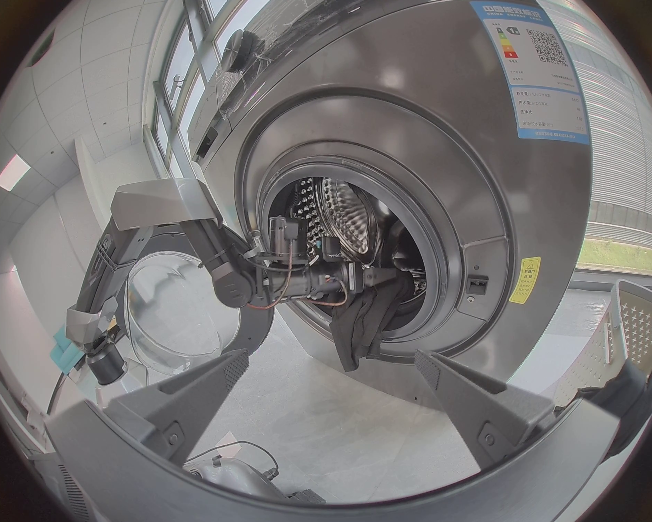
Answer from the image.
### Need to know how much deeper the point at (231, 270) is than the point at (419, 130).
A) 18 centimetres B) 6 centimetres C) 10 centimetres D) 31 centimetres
C

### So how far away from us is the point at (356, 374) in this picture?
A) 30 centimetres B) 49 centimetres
B

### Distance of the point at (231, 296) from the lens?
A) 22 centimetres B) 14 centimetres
A

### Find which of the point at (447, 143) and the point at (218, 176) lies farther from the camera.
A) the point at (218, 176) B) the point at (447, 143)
A

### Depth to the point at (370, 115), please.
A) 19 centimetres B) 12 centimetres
B

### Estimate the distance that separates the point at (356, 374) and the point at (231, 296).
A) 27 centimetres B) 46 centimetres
B

